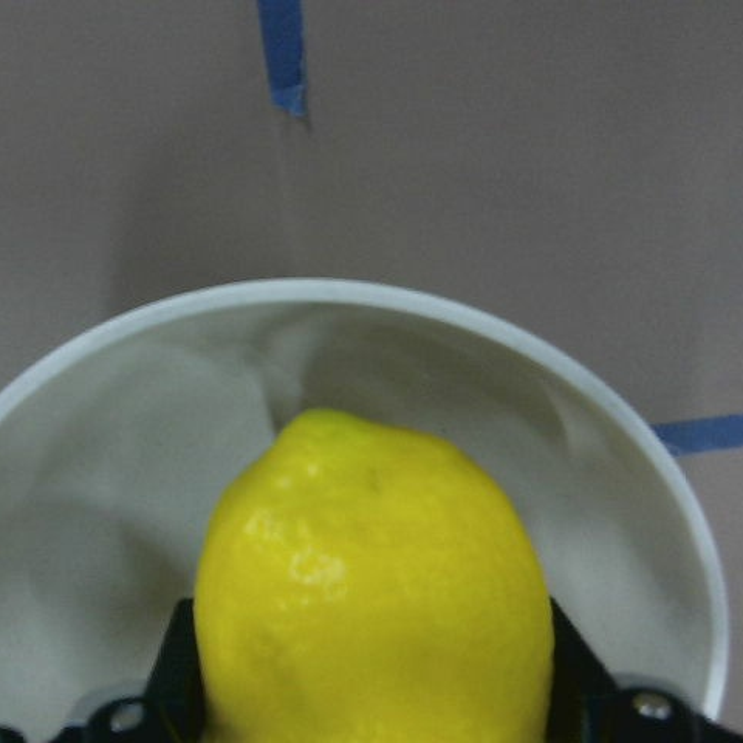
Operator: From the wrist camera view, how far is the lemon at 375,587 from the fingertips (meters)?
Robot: 0.042 meters
